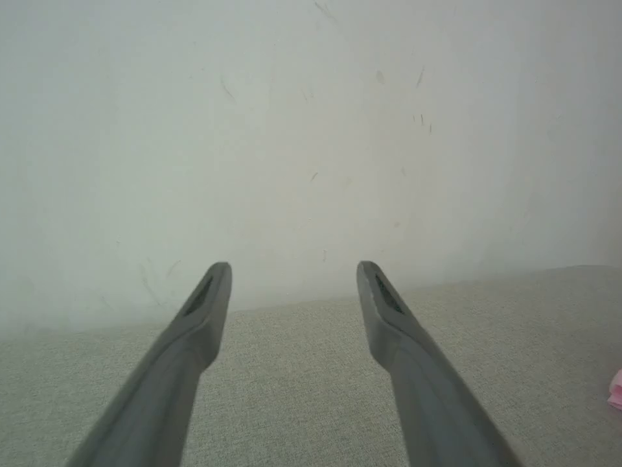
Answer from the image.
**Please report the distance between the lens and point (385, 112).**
I'd estimate 44.3 centimeters.

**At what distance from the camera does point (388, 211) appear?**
Around 51.2 centimeters.

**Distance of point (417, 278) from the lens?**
Estimated at 59.6 centimeters.

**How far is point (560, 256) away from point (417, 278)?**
Roughly 38.1 centimeters.

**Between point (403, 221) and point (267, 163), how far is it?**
That's roughly 24.8 centimeters.

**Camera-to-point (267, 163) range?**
Approximately 42.0 centimeters.

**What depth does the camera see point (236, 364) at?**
Depth: 26.8 centimeters.

